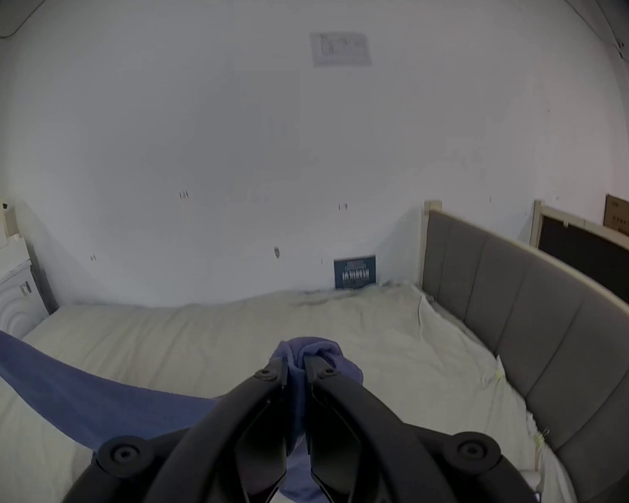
| the spot at pixel 247,186 camera range | 82.7cm |
| straight-line distance the spot at pixel 247,186 to the spot at pixel 238,184 | 3.4cm |
| the spot at pixel 447,180 depth | 87.4cm |
| sensor-to-spot at pixel 250,398 distance | 6.6cm |
| depth to the spot at pixel 172,179 | 78.7cm |
| farther from lens, the spot at pixel 238,140 or the spot at pixel 209,260 | the spot at pixel 209,260 |
| distance from camera to the spot at pixel 238,184 | 82.2cm |
